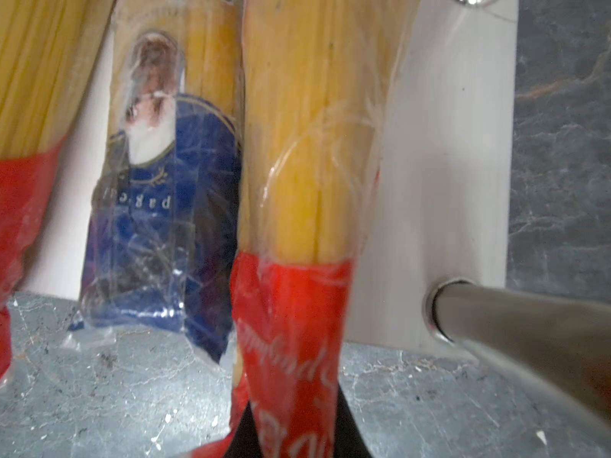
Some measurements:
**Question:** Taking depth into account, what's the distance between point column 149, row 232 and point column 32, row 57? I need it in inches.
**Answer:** My estimate is 4.1 in.

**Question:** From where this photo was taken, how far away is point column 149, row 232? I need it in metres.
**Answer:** I'd say 0.099 m.

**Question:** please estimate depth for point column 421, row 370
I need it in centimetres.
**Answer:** I'd say 18.4 cm.

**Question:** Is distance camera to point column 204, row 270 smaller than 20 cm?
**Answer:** Yes

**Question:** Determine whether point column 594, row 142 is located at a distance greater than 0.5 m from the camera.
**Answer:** No

